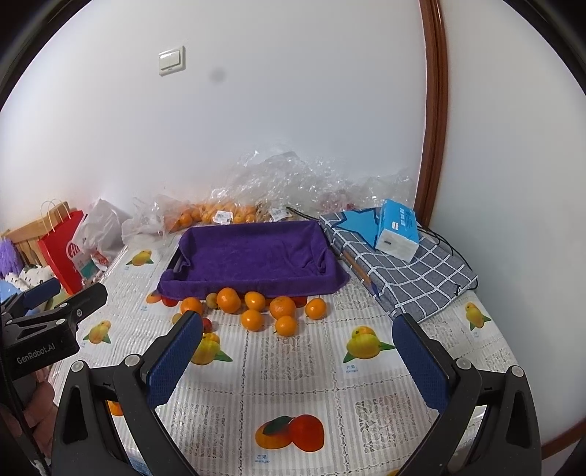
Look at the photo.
Distance of point <390, 102> relative to the purple towel at <253, 253> (centimeters)? No need to be exact. Just the number. Answer: 60
Guess how far the blue tissue pack at <397, 229> is from the lens. (in centimeters) No need to be exact. Just the number. Answer: 44
What's the camera's distance to the folded checked cloth at <410, 271> (centimeters)? No need to be exact. Just the number. Answer: 43
i need the depth for the purple towel at <253, 253>
(in centimeters) No need to be exact. Just the number. Answer: 50
need distance point <435, 415> to the folded checked cloth at <410, 271>
(in centimeters) No need to be exact. Just the number. Answer: 30
Along the viewing direction, how far away is point <322, 128> (centimeters)? No need to be exact. Just the number. Answer: 59
Estimate the distance between the camera and point <418, 359>. (in centimeters) No need to be exact. Just the number. Answer: 8
From the camera, how far is point <381, 88> (centimeters)? No need to be exact. Just the number. Answer: 52
